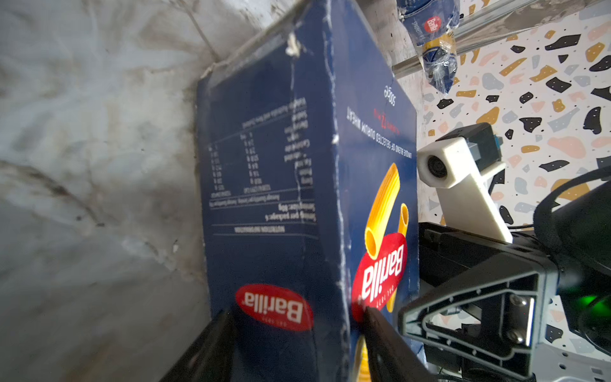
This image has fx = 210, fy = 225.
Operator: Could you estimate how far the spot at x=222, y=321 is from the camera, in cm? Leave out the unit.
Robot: 8
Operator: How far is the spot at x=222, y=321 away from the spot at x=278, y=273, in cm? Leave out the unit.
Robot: 3
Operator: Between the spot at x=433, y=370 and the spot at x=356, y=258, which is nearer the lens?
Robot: spot at x=356, y=258
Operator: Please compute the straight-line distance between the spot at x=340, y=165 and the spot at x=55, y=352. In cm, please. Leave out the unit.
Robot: 10
